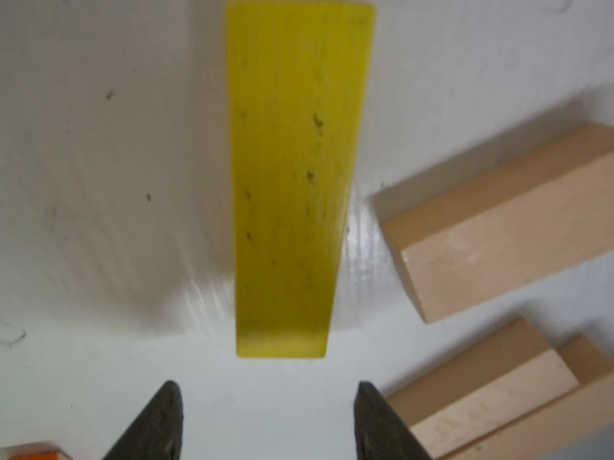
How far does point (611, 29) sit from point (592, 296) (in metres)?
0.08

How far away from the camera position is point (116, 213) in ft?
0.26

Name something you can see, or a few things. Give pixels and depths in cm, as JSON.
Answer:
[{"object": "yellow block", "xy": [292, 177], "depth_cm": 7.0}]

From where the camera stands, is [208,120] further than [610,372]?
No

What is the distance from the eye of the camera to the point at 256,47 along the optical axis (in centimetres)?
5.8

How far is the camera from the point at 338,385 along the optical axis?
12.5 centimetres

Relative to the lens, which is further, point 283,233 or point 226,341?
point 226,341

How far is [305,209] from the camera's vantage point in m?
0.07

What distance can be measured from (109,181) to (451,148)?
9.3 centimetres

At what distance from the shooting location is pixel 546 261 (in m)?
0.09

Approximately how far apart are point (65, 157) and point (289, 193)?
0.06 metres

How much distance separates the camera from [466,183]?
0.301ft

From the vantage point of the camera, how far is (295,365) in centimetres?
11.8

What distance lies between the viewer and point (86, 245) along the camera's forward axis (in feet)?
0.27

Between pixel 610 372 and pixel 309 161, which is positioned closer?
pixel 309 161

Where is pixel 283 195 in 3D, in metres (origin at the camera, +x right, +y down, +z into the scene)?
(-0.006, -0.008, 0.072)

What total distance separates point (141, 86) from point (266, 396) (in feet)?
0.37

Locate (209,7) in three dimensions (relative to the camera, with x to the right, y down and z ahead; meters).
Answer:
(-0.022, -0.046, 0.063)
